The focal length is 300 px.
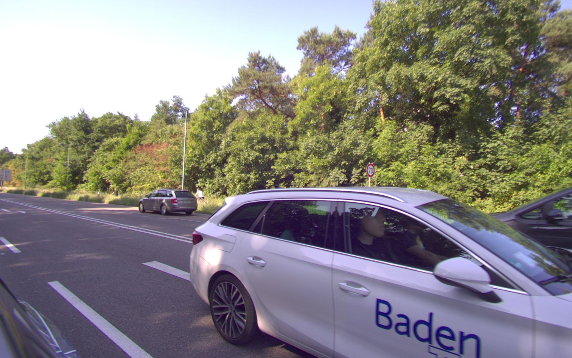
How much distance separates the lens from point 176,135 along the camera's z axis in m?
37.1

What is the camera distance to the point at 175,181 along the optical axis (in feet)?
104

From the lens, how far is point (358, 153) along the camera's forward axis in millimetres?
17106

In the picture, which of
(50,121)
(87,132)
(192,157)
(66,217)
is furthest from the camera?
(50,121)

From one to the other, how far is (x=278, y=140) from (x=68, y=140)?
59.9m

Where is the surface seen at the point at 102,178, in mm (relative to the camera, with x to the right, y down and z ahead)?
(-25535, 23, 42309)

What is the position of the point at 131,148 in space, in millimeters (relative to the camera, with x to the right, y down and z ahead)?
(-20984, -4059, 41558)

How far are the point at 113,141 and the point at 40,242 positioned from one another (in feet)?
158

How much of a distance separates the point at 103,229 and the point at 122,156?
3711 cm

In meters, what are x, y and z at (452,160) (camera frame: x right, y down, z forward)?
(9.39, -0.94, 16.32)

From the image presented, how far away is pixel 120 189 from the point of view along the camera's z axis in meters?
39.2

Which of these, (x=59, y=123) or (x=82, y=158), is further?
(x=59, y=123)

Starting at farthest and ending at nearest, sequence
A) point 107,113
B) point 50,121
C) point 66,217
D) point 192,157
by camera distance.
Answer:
point 50,121, point 107,113, point 192,157, point 66,217

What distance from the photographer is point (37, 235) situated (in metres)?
8.90

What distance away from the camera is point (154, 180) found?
32.0 metres

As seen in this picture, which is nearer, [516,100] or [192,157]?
[516,100]

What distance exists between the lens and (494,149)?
14.0m

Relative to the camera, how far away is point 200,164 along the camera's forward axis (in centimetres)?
3019

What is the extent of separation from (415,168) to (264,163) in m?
13.4

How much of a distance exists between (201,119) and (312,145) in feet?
45.1

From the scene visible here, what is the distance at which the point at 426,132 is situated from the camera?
55.5 ft

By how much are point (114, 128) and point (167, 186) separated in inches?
1607

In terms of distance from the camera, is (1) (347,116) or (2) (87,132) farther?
(2) (87,132)
